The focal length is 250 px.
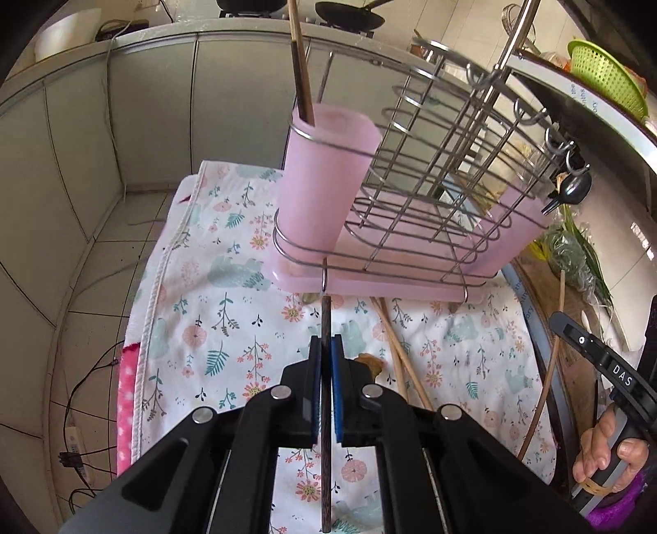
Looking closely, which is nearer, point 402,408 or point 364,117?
point 402,408

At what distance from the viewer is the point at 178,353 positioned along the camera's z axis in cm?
18.0

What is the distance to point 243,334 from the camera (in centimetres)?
21.1

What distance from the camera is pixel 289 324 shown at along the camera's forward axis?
0.754ft

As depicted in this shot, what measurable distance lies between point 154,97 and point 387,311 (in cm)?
104.4

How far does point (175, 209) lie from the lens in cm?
27.1

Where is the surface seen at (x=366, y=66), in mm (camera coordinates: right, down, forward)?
(142, -765, 659)

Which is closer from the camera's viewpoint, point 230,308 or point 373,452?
point 373,452

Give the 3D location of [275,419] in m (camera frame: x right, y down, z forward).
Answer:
(-0.016, 0.044, 0.069)

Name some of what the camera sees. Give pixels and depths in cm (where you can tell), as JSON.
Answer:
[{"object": "wire rack", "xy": [435, 173]}, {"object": "floral cloth", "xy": [230, 312], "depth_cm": 22.1}, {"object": "green basket", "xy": [604, 78]}, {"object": "dark chopstick", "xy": [325, 321]}, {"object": "dark-tipped chopstick", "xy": [300, 70], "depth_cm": 11.3}]

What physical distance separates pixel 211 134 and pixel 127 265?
0.582m

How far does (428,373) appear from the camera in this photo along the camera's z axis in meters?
0.237

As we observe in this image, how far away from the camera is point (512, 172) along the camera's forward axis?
1.298ft

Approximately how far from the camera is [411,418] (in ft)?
0.211

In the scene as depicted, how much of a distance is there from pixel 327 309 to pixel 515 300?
34.5 cm

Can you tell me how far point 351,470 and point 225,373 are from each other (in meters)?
0.132

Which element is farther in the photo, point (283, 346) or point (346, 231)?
point (346, 231)

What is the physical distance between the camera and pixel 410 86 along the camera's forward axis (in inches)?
28.67
